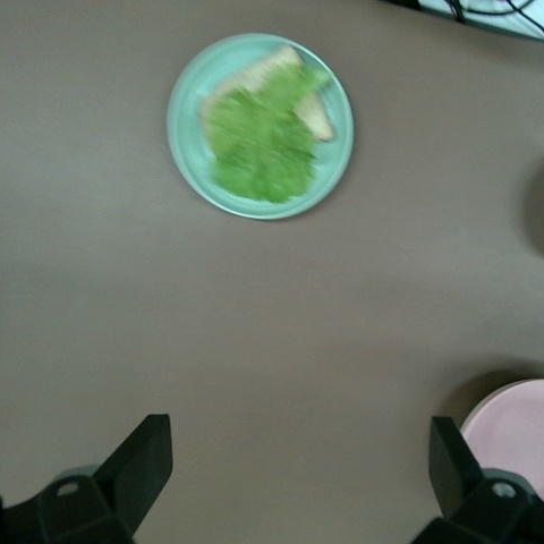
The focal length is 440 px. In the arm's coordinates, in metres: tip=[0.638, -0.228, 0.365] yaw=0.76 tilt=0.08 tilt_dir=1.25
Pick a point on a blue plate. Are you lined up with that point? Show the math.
Blue plate: pixel (229, 56)
Where the gripper would land: (298, 315)
Error right in the picture ~ -0.068 m
Error up in the picture ~ 0.290 m
Picture right, in the arm's axes = (cos(yaw), sin(yaw)) = (cos(0.76), sin(0.76)) = (0.725, 0.689)
Picture up, in the arm's axes = (-sin(yaw), cos(yaw)) = (-0.689, 0.725)
Move = error right * picture right + error up * picture up = -0.068 * (0.725, 0.689) + 0.290 * (-0.689, 0.725) = (-0.249, 0.163) m
Target = tip + move = (0.638, -0.228) + (-0.249, 0.163) = (0.389, -0.065) m
Distance to move = sqrt((-0.249)**2 + 0.163**2) = 0.298 m
Lined up (within 0.02 m)? 0.298 >= 0.02, so no
